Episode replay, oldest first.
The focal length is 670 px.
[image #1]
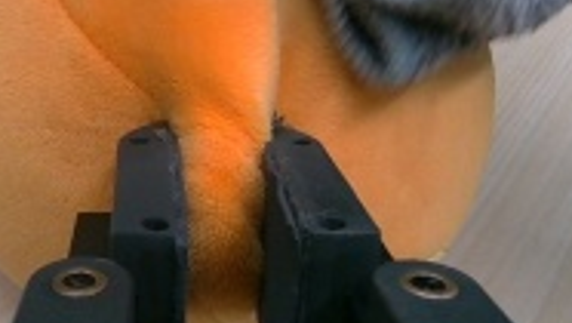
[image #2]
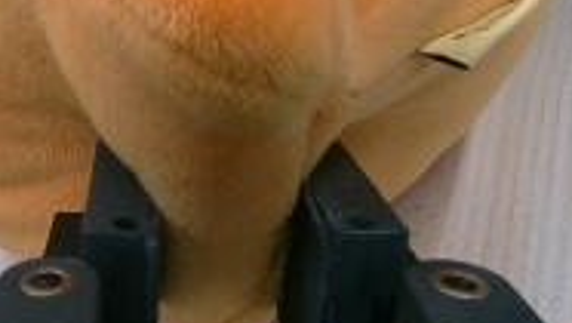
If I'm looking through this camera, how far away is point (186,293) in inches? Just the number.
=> 4
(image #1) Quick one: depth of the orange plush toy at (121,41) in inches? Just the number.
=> 4
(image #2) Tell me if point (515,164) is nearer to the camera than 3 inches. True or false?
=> False.
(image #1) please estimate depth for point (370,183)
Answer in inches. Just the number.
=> 5
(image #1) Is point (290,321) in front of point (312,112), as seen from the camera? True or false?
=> True.
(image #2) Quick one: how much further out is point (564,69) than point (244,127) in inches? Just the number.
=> 4
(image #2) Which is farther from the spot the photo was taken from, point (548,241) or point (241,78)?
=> point (548,241)
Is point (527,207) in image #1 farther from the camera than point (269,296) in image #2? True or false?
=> True.
